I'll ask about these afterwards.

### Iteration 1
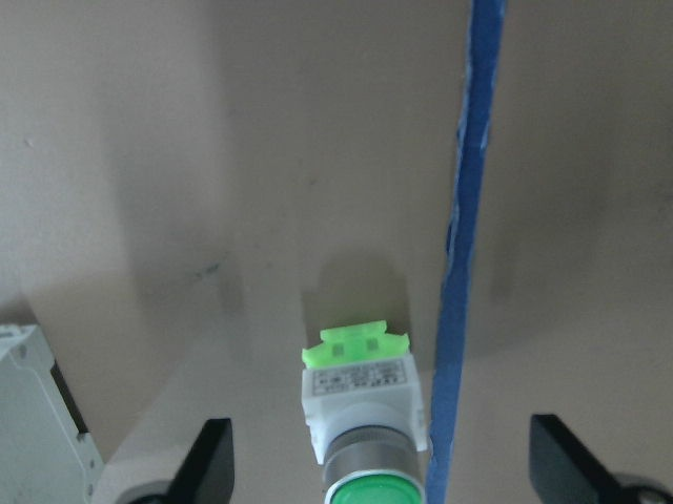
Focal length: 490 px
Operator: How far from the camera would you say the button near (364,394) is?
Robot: 14.3 centimeters.

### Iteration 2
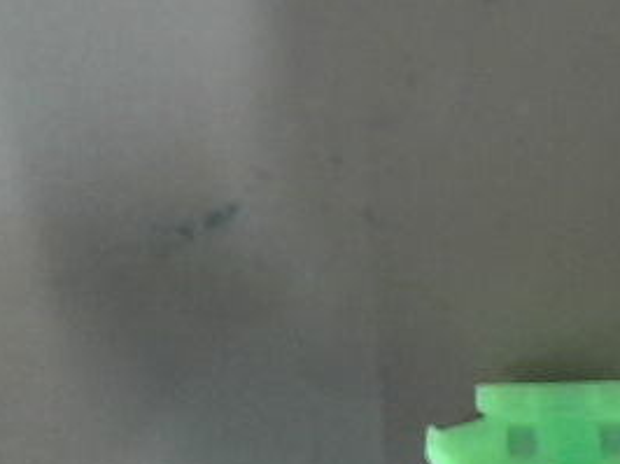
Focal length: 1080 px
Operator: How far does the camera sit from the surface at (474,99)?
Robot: 13.5 centimeters.

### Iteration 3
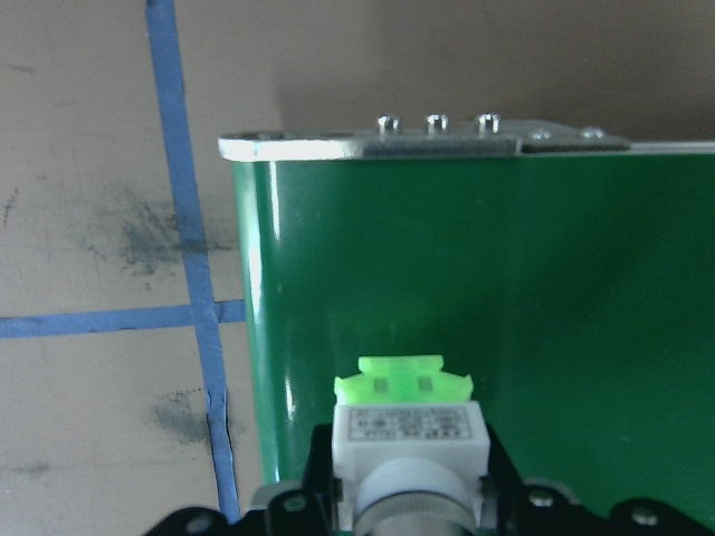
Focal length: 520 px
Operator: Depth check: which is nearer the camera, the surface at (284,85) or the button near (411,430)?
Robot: The button near (411,430).

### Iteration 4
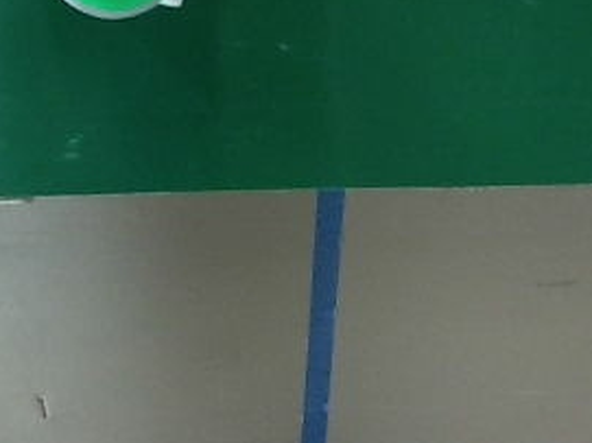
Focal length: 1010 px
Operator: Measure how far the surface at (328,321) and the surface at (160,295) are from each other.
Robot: 6.4 centimeters.
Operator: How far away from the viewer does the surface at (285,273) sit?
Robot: 36.8 centimeters.
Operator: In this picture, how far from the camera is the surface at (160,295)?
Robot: 36.2 centimeters.
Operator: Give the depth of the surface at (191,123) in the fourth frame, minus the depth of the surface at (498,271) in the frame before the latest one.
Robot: 11.0 centimeters.
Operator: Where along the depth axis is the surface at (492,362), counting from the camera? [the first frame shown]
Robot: 18.6 centimeters.
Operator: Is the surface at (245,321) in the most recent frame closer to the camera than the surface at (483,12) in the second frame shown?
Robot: No.
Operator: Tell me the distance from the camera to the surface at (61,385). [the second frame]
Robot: 16.4 centimeters.
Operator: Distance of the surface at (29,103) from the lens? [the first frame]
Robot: 13.4 centimeters.
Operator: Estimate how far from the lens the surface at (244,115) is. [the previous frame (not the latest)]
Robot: 20.1 centimeters.
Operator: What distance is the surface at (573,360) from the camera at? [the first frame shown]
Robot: 18.8 centimeters.
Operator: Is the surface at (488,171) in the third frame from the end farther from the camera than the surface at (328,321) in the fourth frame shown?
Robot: No.
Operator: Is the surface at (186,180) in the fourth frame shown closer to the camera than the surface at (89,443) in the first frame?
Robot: No.
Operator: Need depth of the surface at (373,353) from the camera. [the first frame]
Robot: 15.9 centimeters.
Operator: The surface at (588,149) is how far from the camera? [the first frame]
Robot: 15.0 centimeters.
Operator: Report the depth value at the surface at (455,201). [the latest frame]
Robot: 36.9 centimeters.
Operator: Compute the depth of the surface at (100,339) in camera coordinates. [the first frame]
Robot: 17.1 centimeters.
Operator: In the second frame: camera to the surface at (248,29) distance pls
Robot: 13.5 centimeters.
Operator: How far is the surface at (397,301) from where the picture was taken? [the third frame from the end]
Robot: 15.0 centimeters.
